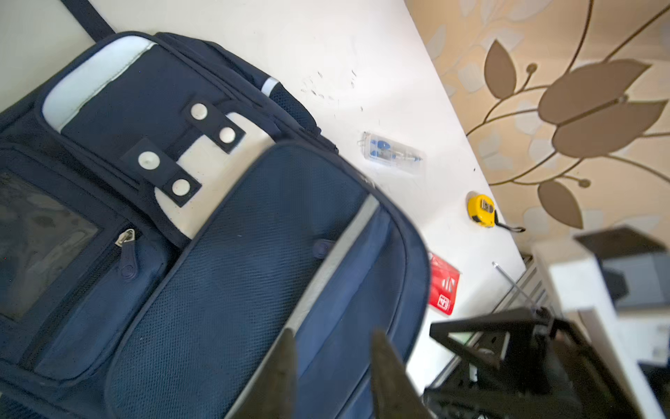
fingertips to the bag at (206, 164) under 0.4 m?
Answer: yes
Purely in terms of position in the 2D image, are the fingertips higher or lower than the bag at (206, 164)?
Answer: lower
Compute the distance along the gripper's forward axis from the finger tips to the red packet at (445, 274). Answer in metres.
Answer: approx. 0.264 m
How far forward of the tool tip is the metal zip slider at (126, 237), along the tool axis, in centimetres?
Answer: approx. 9.7 cm
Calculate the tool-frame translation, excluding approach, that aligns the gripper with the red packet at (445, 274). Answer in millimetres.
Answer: right by 204 mm; down by 199 mm
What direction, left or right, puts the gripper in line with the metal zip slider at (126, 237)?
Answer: left
